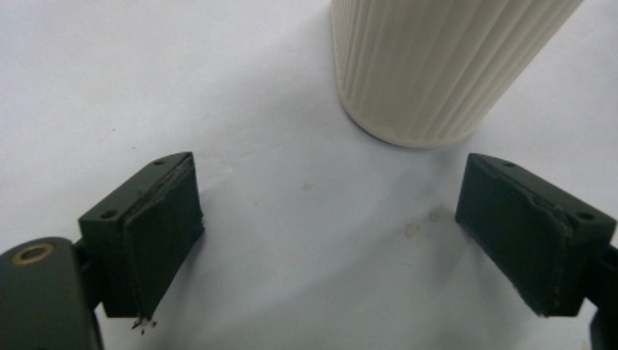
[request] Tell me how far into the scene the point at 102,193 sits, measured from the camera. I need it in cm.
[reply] About 11cm.
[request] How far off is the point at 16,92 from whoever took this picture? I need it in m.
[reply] About 0.13m.
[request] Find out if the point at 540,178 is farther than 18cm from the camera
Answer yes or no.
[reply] No.
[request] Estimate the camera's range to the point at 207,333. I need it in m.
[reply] About 0.09m.
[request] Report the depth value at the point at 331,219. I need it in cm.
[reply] About 11cm.
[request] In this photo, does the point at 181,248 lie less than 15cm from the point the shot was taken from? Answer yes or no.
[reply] Yes.
